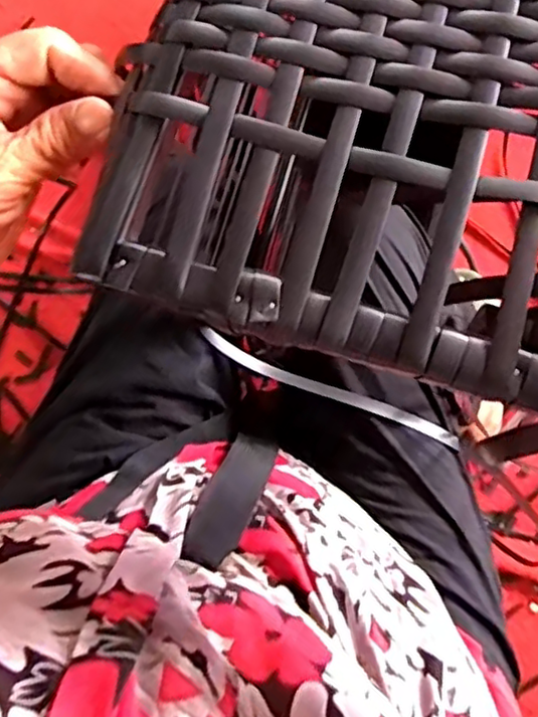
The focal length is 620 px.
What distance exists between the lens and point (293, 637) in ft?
1.070

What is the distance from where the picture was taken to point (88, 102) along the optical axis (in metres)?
0.222

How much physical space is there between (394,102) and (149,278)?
10.4 cm

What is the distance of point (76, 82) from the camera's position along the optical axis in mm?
226

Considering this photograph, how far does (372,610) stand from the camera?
400 millimetres

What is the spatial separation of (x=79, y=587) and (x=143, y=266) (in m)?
0.144

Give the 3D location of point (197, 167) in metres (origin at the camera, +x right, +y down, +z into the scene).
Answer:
(-0.025, -0.067, 0.207)

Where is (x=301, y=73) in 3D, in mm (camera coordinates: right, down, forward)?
(11, -102, 202)

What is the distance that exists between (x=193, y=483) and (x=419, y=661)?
15.8 centimetres

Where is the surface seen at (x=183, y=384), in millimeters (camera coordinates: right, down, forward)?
(-62, 9, 499)

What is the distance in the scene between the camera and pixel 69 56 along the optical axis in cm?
21.9

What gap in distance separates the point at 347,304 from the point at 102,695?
0.492 ft

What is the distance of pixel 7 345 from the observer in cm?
94.9

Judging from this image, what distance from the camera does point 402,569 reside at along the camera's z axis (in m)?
0.427

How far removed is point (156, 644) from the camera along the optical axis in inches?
11.03

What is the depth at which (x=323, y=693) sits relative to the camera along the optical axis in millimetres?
306
